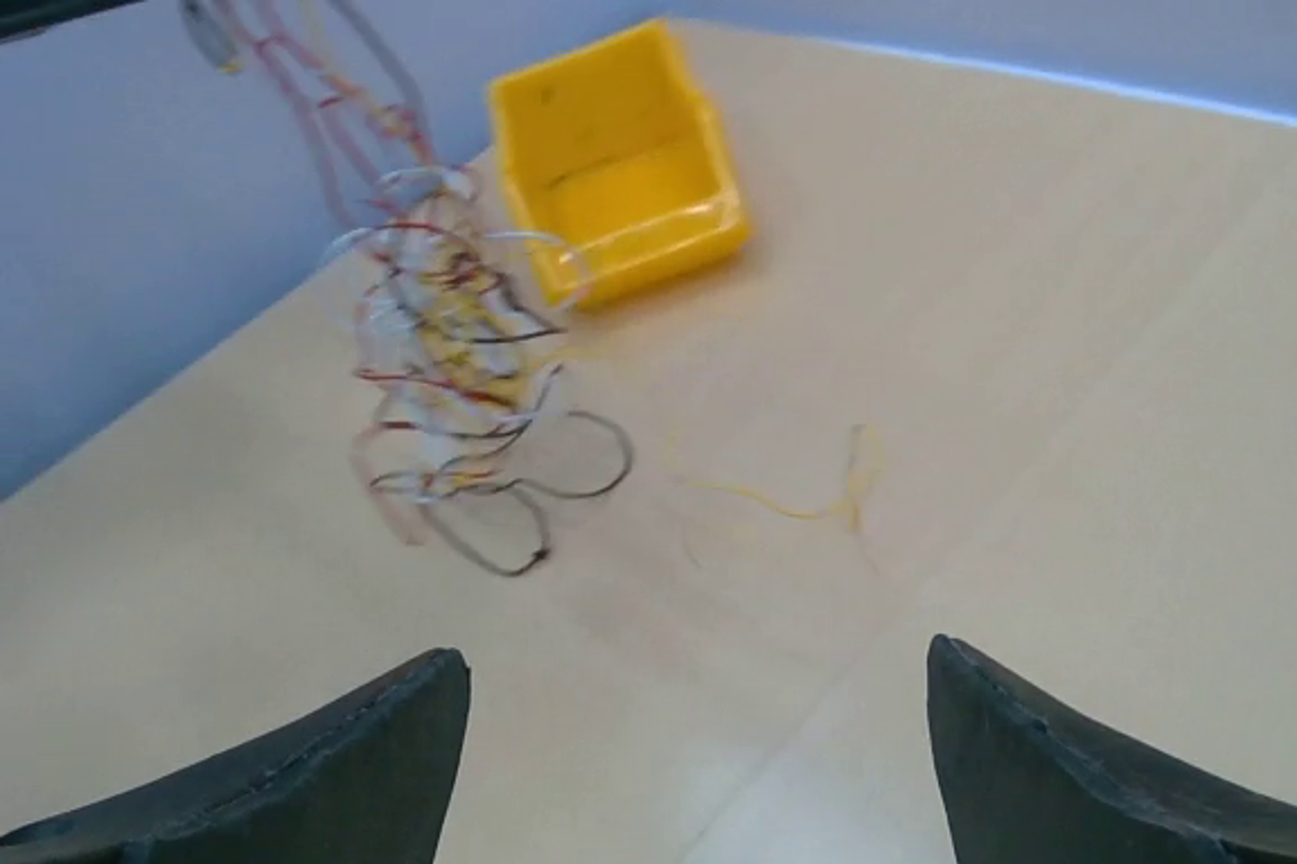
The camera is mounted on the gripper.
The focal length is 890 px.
- object width the yellow bin: 126 millimeters.
